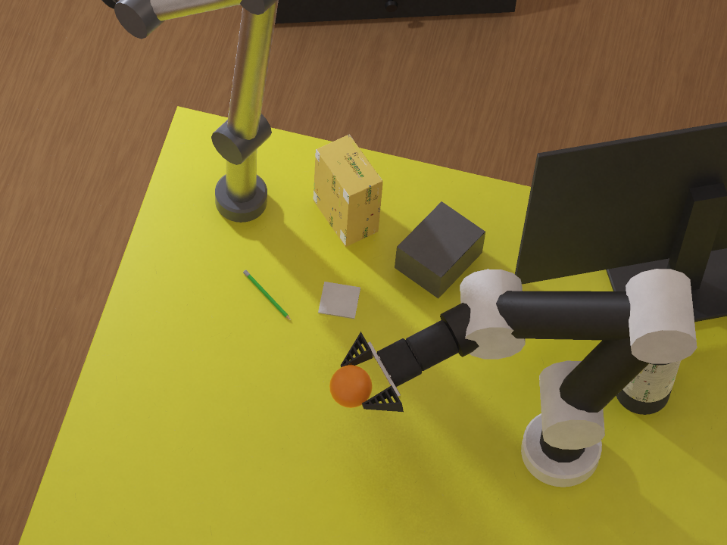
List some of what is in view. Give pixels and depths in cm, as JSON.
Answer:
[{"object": "pencil", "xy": [266, 294], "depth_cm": 385.1}, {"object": "tile", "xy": [339, 300], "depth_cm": 385.7}]

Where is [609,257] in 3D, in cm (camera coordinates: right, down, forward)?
(39.3, -2.4, 379.3)

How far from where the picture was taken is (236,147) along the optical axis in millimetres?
3755

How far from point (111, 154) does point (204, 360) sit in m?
1.133

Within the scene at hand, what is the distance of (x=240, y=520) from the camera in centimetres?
363.8

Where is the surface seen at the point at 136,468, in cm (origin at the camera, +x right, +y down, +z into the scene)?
(-35.1, 30.3, 367.8)

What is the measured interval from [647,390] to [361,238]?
1.801 feet

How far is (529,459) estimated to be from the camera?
3.682 meters

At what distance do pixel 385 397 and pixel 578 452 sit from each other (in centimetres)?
33.3

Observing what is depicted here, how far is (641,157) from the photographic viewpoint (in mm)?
3566

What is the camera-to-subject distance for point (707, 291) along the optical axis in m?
3.891

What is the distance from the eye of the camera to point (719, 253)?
393.2 cm

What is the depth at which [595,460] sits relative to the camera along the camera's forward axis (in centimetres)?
368.4

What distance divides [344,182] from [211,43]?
1.262m

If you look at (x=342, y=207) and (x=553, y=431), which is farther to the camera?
(x=342, y=207)

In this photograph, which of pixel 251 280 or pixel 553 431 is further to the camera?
pixel 251 280

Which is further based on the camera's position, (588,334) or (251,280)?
(251,280)

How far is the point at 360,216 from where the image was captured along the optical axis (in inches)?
152.12
